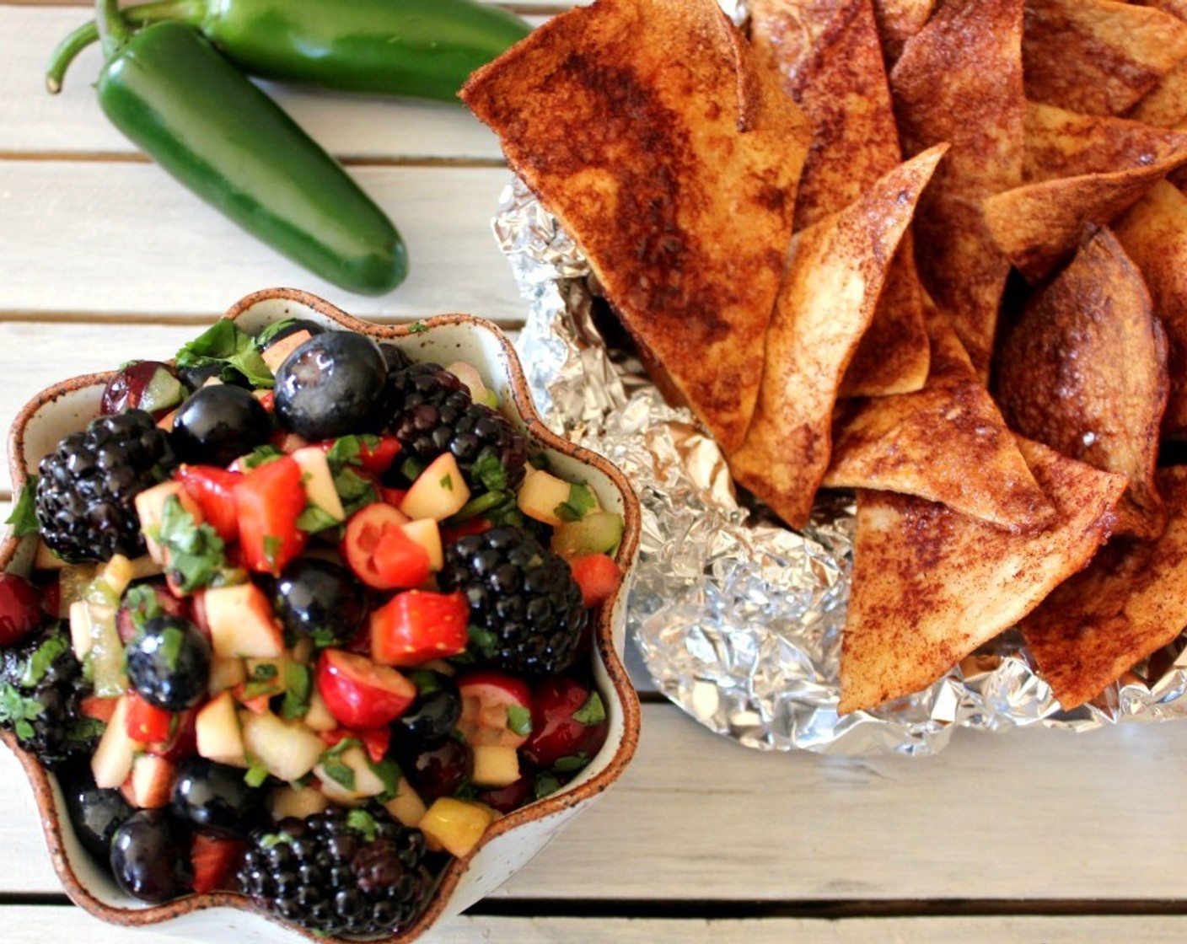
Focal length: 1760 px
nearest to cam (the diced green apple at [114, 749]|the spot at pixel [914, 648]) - the diced green apple at [114, 749]
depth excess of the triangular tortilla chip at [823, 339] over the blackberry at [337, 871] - 6.9 centimeters
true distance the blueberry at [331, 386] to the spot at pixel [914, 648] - 11.3 centimeters
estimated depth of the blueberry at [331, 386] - 25.5 centimeters
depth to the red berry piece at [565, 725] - 26.7 centimeters
